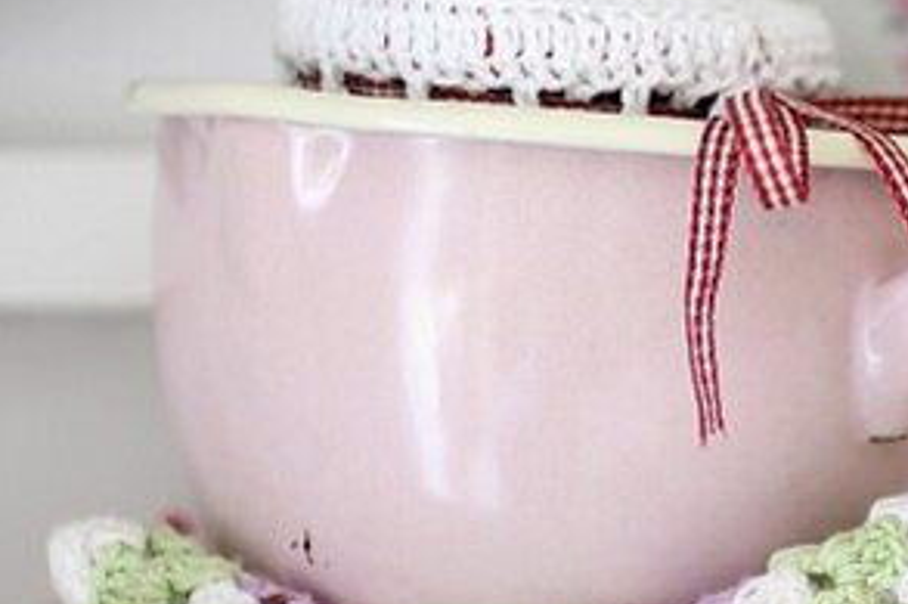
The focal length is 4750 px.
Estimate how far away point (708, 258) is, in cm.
80.3
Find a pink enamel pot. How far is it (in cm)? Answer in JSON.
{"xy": [556, 360], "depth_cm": 81.9}
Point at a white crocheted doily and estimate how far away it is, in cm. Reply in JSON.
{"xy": [550, 38], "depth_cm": 81.6}
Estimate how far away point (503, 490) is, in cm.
82.2
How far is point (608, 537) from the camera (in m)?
0.826
